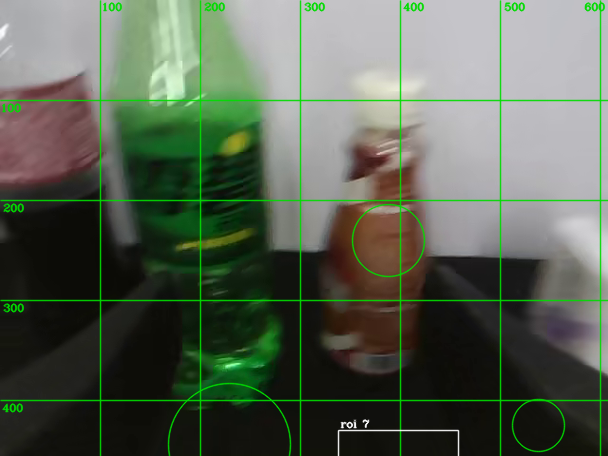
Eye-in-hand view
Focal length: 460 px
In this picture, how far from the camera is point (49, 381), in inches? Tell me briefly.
The photo places point (49, 381) at a depth of 2.7 inches.
